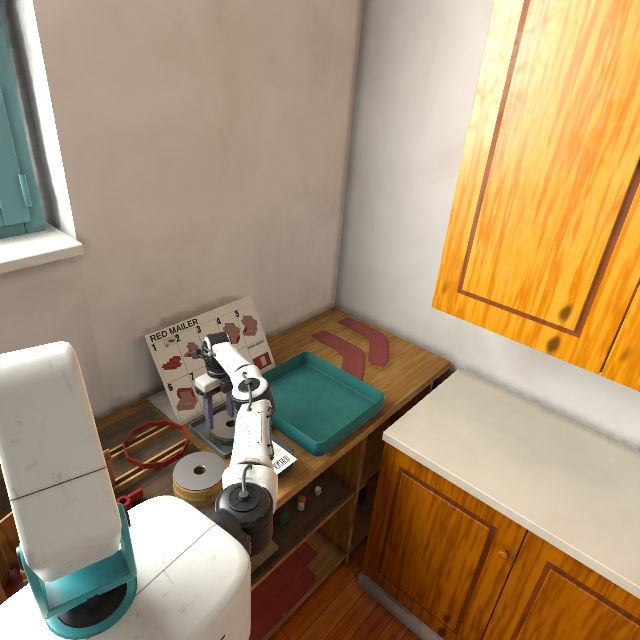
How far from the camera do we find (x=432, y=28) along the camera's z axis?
5.180 ft

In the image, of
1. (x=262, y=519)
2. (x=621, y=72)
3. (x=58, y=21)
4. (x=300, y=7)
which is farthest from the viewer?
(x=300, y=7)

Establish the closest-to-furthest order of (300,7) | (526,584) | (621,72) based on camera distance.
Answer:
1. (621,72)
2. (526,584)
3. (300,7)

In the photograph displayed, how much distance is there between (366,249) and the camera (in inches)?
81.05

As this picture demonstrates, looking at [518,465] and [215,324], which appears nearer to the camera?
[518,465]

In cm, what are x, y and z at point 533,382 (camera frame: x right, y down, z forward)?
(77.1, 22.6, 175.0)

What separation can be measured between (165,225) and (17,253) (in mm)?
407

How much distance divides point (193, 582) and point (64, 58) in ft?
3.646

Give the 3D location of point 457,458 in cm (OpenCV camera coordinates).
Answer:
(42.3, 42.6, 149.0)

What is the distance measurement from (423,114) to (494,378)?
3.290 feet

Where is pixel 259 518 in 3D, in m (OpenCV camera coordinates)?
(-0.093, 0.306, 0.747)

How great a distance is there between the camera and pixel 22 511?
0.376m

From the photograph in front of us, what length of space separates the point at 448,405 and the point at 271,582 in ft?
3.234

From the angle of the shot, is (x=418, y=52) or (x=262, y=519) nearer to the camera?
(x=262, y=519)

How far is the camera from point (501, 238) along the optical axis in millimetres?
1258

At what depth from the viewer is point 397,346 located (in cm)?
200.8

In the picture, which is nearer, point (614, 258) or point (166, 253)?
point (614, 258)

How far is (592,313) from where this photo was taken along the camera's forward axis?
3.863 ft

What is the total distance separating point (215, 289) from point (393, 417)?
104.4 cm

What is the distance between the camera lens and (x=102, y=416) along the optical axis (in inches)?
60.06

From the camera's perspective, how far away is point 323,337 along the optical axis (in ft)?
6.636

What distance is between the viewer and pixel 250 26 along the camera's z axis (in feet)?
4.612

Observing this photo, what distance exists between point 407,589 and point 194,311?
1270 mm
